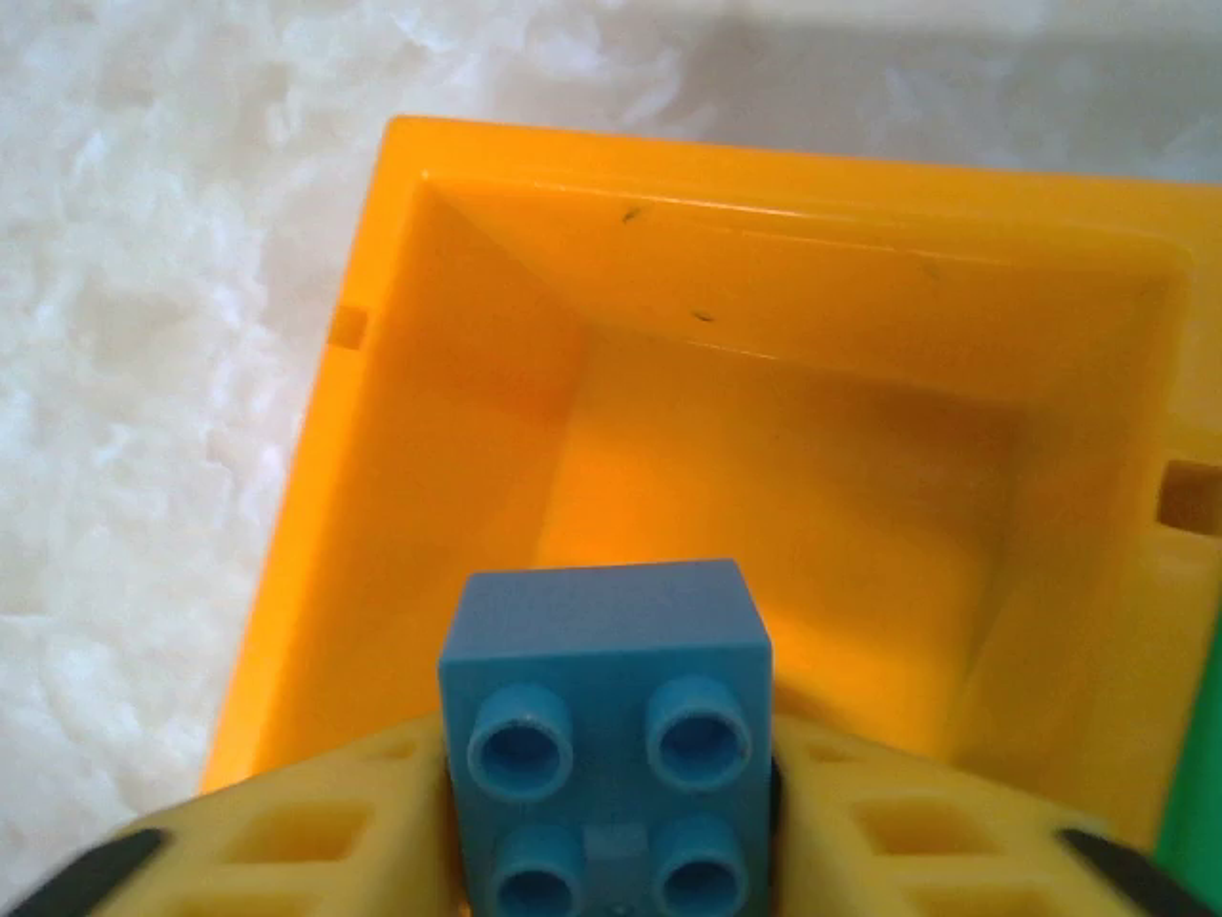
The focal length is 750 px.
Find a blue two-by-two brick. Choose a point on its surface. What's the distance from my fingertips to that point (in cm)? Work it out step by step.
Where the fingertips would meet: pixel (616, 750), depth ~ 9.3 cm
Blue two-by-two brick: pixel (602, 652), depth ~ 7.1 cm
Ahead = object depth - fingertip depth = 7.1 - 9.3 = -2.2 cm
Right of the fingertips ~ -0.1 cm
Down from the fingertips ~ -1.8 cm
Total distance = sqrt(ahead**2 + right**2 + down**2) = sqrt((-2.2)**2 + (-0.1)**2 + (-1.8)**2) = 2.8 cm
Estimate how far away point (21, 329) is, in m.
0.258
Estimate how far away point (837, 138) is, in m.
0.175
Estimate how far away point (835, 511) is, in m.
0.162
